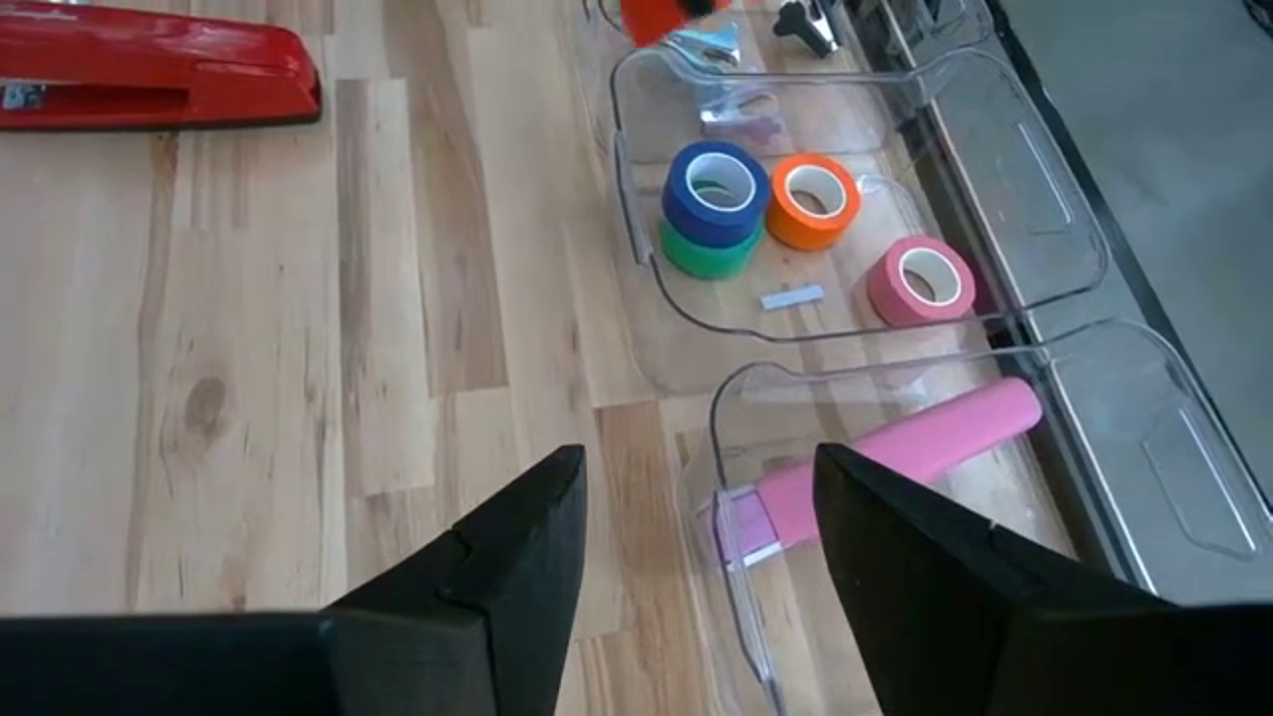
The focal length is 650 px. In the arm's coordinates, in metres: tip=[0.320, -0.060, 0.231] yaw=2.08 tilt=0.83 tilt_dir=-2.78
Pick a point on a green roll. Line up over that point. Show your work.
Green roll: at (709, 263)
Where the gripper would land: (592, 609)
Gap right in the picture ≈ 0.063 m
Gap up in the picture ≈ 0.199 m
Picture right, in the arm's axes = (cos(yaw), sin(yaw)) = (cos(2.08), sin(2.08)) = (-0.487, 0.873)
Picture up, in the arm's axes = (-sin(yaw), cos(yaw)) = (-0.873, -0.487)
Move = gap right * picture right + gap up * picture up = 0.063 * (-0.487, 0.873) + 0.199 * (-0.873, -0.487) = (-0.204, -0.042) m
Goal = tip + move = (0.320, -0.060) + (-0.204, -0.042) = (0.116, -0.102) m
Distance to move = sqrt((-0.204)^2 + (-0.042)^2) = 0.208 m
Lined up already (within 0.02 m)? 0.208 >= 0.02, so no
